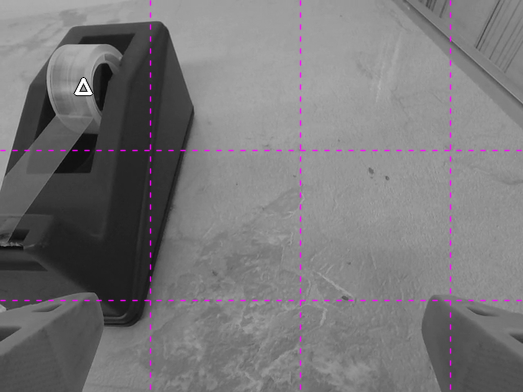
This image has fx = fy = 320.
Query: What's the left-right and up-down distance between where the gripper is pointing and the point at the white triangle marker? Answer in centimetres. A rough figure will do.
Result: Roughly 8 cm to the left and 5 cm up.
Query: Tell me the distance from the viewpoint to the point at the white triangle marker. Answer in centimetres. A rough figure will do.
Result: Close to 14 cm.
